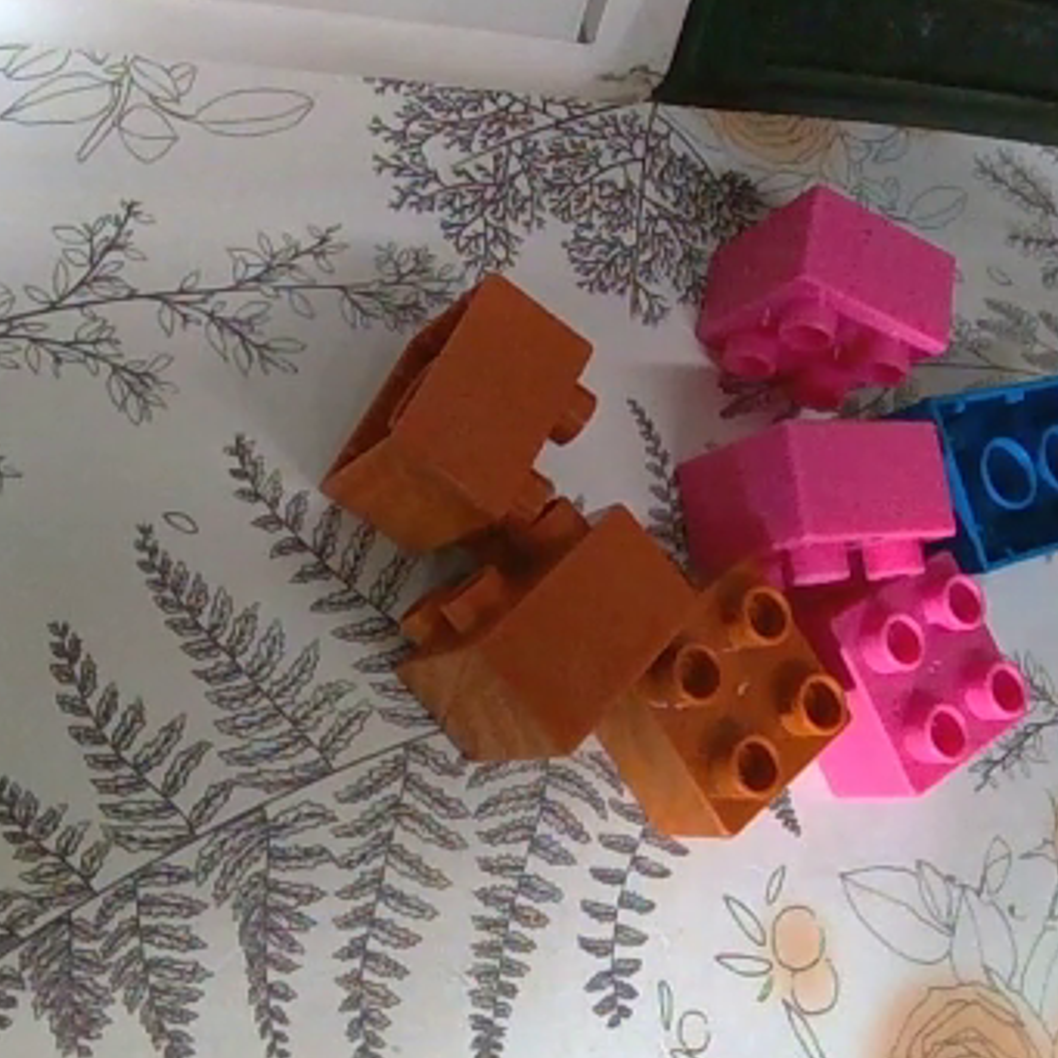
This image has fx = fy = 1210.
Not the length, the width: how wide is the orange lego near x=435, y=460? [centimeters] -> 4.1 cm
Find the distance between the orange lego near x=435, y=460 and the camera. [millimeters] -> 162 mm
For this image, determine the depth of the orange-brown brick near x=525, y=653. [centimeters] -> 15.9 cm
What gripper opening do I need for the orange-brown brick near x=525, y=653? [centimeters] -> 2.5 cm
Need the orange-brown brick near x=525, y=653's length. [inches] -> 1.6 in
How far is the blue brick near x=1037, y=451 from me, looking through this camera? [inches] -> 8.8 in
